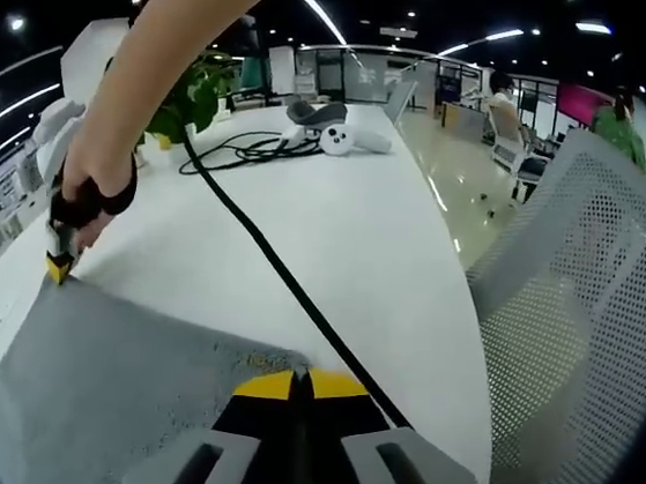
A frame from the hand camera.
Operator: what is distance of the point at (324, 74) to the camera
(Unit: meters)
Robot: About 5.07 meters
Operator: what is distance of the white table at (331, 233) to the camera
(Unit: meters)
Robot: About 0.24 meters
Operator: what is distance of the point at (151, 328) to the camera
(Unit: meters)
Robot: About 0.14 meters
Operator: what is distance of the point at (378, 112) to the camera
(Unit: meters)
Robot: About 1.03 meters
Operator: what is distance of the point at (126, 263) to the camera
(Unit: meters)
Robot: About 0.20 meters
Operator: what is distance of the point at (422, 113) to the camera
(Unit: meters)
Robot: About 5.28 meters
